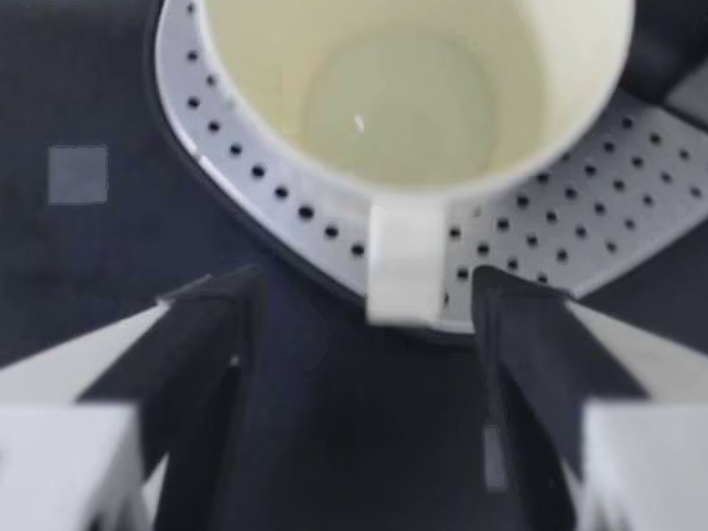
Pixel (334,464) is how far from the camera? 26 centimeters.
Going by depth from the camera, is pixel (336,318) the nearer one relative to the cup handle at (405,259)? No.
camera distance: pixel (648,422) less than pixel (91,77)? Yes.
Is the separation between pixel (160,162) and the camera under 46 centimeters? Yes.
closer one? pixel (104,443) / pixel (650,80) Pixel (104,443).
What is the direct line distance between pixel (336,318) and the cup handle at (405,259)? 11 centimeters.
